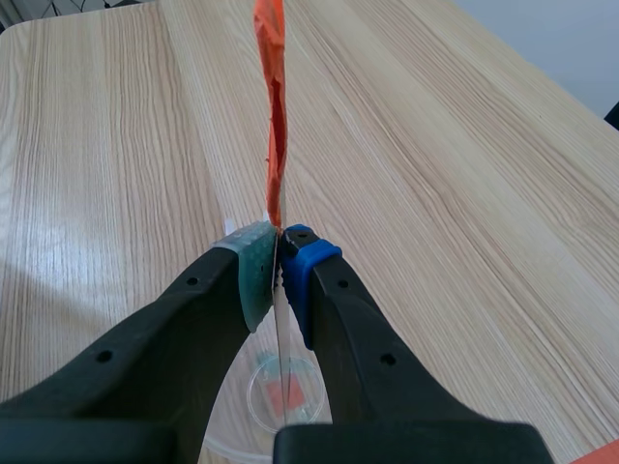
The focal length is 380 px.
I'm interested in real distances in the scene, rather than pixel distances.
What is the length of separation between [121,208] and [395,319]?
241 mm

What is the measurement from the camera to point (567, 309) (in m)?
0.273

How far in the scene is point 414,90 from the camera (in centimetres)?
42.0

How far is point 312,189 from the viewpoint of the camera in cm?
33.4

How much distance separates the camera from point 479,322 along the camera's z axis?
0.267m

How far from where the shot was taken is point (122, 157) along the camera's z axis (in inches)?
13.91

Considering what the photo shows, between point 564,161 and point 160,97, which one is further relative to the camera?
point 160,97

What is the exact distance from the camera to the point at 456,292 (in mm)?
280

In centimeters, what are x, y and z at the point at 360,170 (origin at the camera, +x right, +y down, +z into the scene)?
(4.1, -5.5, 34.9)

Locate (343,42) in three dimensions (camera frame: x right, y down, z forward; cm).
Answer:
(3.5, -23.7, 47.4)

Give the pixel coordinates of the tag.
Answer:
(273, 116)

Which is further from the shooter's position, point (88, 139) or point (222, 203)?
point (88, 139)

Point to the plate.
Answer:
[237, 420]

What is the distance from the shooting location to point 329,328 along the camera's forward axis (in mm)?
86

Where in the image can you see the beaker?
(277, 396)

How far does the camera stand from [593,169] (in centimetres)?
35.4

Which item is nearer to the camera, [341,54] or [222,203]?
[222,203]

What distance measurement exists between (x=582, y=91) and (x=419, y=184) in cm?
48.8

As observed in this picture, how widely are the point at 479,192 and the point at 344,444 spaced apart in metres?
0.330

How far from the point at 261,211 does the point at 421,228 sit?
0.134 m
